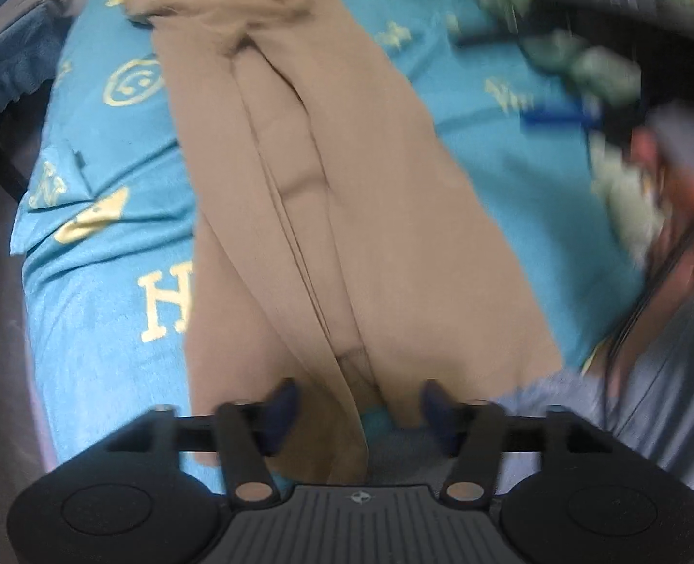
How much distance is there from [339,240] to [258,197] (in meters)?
0.060

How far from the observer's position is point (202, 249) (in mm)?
217

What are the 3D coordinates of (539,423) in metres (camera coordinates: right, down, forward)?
(0.052, 0.038, 0.082)

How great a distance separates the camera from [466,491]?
0.058 metres

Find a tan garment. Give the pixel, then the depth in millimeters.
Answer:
[337,195], 229 millimeters

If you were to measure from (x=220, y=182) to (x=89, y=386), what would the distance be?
171mm

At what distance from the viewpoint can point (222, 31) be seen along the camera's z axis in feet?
0.946

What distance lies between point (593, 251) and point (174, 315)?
34.4cm

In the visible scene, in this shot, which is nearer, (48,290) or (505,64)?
(48,290)

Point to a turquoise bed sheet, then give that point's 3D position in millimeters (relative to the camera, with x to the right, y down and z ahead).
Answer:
(100, 350), at (-175, 46, 209)

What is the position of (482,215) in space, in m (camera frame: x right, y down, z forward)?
(0.094, -0.047, 0.238)

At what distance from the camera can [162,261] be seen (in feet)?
0.766

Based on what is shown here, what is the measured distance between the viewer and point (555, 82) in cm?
38.1

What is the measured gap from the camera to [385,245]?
219mm

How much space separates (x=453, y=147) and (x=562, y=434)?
263 mm

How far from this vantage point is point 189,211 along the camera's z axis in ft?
0.806

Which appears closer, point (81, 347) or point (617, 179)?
point (81, 347)

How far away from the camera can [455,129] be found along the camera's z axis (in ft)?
0.965
